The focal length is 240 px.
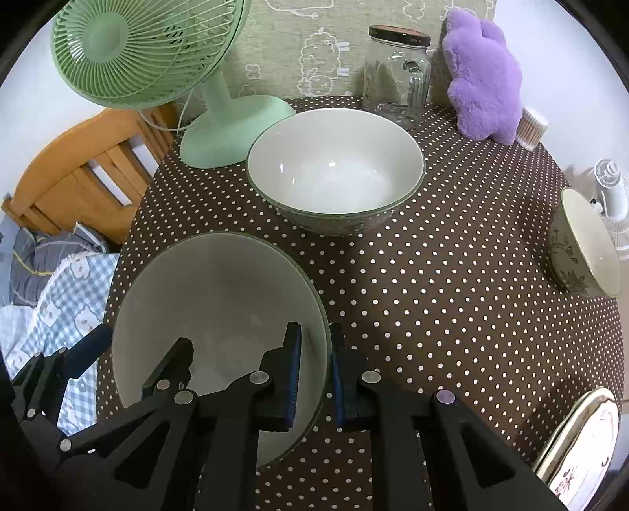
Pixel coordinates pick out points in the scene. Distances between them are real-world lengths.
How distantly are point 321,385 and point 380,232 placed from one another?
142mm

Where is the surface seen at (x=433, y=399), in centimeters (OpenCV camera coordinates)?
(4.0, 4.3, 6.4)

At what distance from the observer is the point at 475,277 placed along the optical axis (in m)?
0.173

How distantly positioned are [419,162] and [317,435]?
0.645 feet

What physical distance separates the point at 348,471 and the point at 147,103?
0.355 meters

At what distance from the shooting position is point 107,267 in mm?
488

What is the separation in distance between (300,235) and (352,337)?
94 mm

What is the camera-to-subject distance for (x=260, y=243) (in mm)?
118

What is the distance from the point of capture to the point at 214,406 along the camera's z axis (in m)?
0.064

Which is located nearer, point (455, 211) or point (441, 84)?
point (455, 211)

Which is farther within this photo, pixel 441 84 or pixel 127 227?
pixel 127 227

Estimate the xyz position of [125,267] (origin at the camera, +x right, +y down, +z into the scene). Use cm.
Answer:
(-20.2, -0.1, 20.4)

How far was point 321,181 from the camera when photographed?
195 millimetres

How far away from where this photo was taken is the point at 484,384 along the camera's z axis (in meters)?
0.135

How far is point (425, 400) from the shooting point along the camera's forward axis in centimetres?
6.7

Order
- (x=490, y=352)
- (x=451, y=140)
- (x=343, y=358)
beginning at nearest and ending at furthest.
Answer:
(x=343, y=358) → (x=490, y=352) → (x=451, y=140)

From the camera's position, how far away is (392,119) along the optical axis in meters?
0.244
